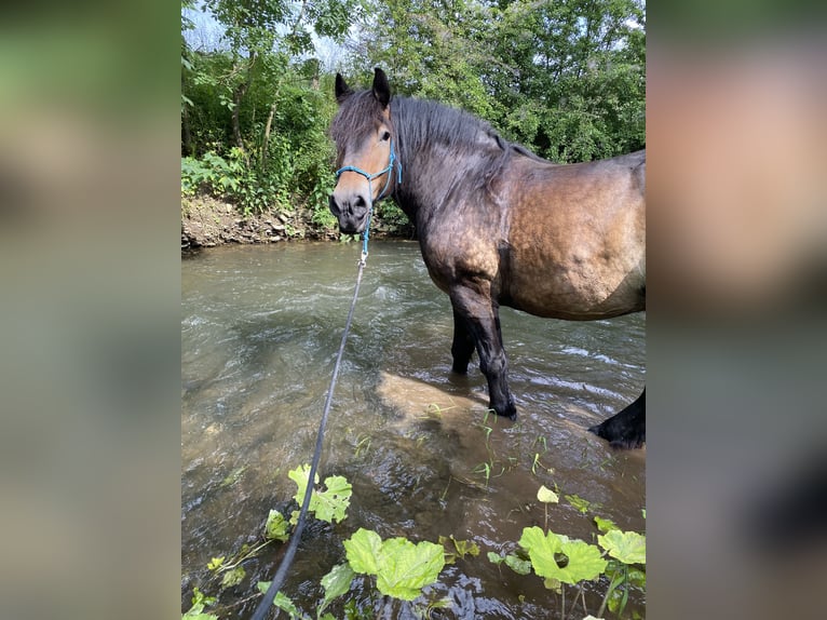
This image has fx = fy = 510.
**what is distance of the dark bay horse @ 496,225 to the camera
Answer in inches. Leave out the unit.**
74.0

